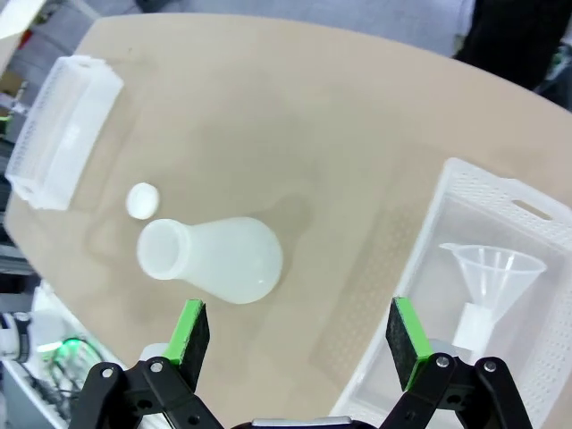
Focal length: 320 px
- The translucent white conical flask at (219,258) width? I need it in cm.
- 6.6cm
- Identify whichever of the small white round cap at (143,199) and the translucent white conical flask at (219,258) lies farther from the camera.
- the small white round cap
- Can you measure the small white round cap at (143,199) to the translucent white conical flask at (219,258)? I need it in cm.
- 24.3cm
